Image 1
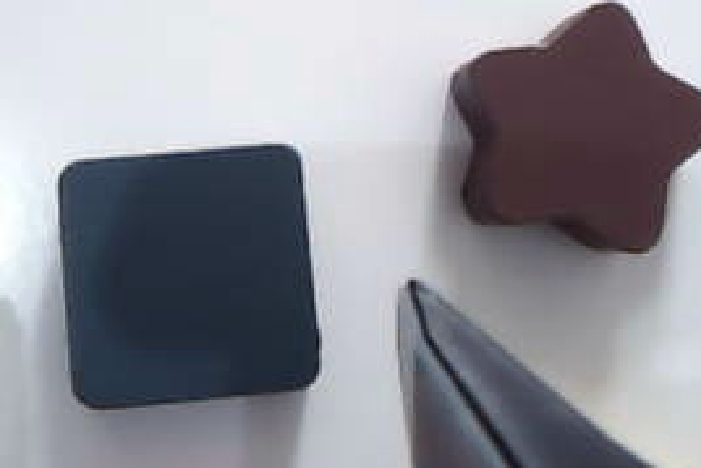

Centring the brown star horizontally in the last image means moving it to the left.
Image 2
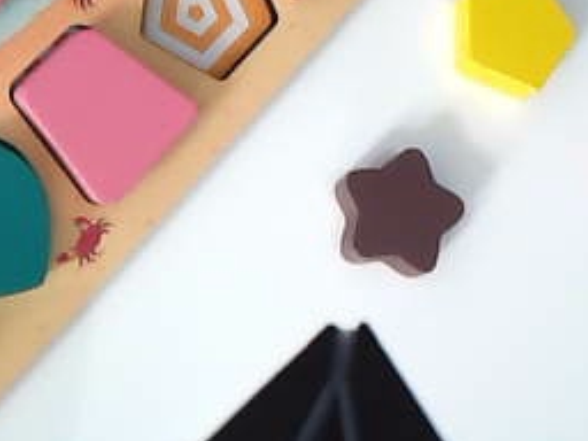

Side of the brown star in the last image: right.
